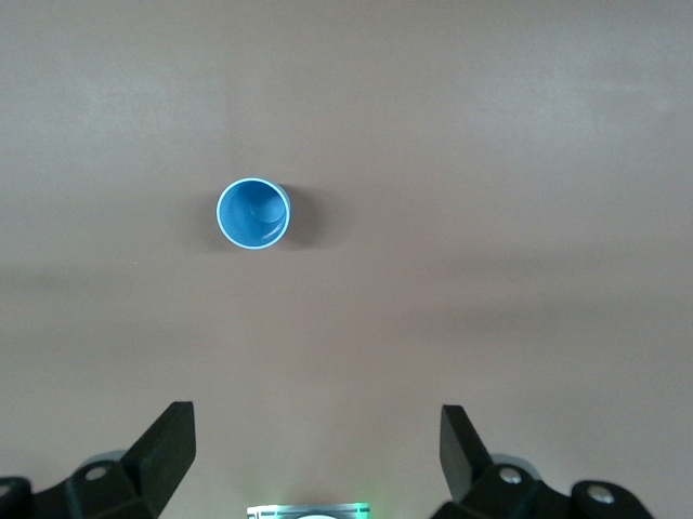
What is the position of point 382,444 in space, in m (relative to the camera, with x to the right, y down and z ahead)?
(0.052, 0.284, 0.644)

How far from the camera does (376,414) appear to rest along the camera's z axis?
632mm

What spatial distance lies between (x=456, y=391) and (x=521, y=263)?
0.214 meters

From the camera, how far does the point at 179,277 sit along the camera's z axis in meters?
0.572

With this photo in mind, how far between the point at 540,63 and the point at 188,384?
2.125 ft

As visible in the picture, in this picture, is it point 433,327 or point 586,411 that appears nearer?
point 433,327

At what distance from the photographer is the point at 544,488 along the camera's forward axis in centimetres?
10.5

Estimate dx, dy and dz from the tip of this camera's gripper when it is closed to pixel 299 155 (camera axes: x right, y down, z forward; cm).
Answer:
(-5.4, -19.7, 37.8)

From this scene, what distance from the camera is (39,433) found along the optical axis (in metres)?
0.618

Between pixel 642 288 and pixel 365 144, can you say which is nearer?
pixel 365 144

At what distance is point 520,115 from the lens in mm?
539

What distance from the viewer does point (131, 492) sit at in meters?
0.103

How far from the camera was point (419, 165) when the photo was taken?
55.0cm

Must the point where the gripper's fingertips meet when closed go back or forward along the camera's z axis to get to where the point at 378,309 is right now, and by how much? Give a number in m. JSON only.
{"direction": "forward", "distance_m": 0.430}

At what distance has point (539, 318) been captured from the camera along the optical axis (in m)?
0.605

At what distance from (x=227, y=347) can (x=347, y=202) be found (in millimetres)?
267

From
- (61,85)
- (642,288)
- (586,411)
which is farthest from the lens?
(586,411)

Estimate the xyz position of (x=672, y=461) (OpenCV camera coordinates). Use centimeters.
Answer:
(52.1, 32.3, 67.0)

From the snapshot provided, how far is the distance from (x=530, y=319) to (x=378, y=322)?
220 mm

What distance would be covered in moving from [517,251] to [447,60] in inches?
10.60

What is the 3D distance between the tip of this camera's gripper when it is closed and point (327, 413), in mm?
495

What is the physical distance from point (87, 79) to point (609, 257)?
0.727 metres

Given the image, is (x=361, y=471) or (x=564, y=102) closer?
(x=564, y=102)

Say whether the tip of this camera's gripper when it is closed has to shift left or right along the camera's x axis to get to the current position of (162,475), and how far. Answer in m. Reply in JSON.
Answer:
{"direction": "left", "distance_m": 0.045}

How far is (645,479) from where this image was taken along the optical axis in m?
0.676

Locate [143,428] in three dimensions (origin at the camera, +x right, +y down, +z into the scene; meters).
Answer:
(-0.309, 0.252, 0.624)

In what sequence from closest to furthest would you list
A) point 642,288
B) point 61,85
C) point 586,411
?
point 61,85
point 642,288
point 586,411
